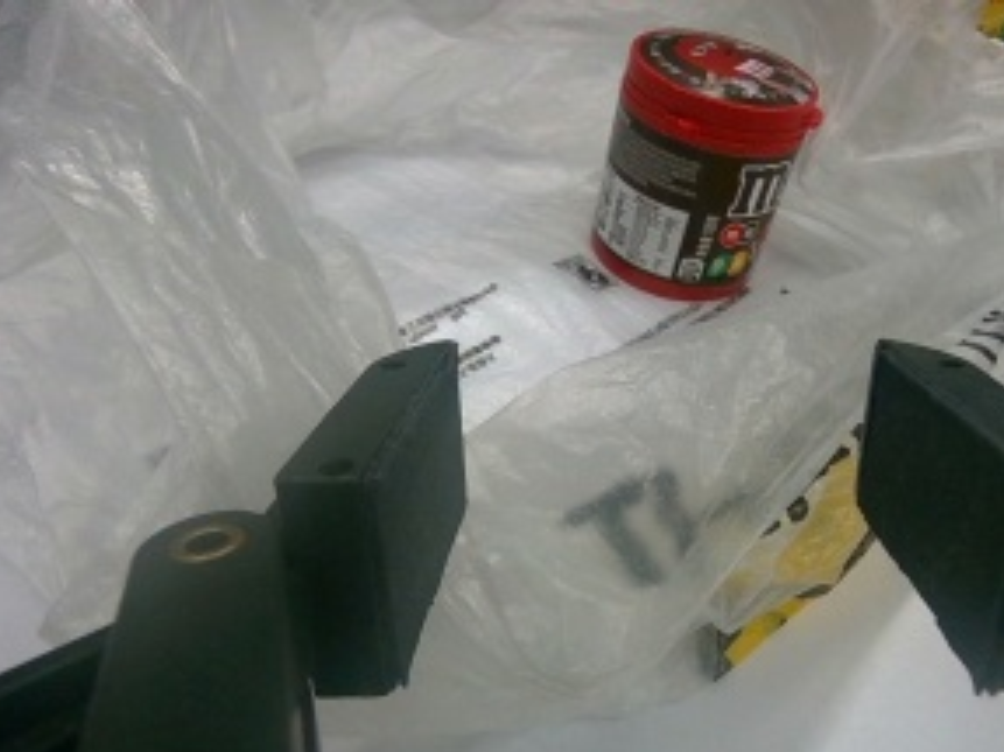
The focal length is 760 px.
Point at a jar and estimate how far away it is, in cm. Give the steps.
Pixel: (697, 166)
Opposite edges: (609, 144), (786, 189)
Apparent size = √((786 - 609)² + (189 - 144)²) = 183 px
Actual size ≈ 6.1 cm
Depth = focal length · actual size / apparent size = 760 · 6.1 / 183 = 25.3 cm
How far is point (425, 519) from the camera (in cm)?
8.9
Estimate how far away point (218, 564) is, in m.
0.070
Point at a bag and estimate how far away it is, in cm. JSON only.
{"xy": [222, 225], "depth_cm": 10.0}
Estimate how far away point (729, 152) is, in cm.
23.8
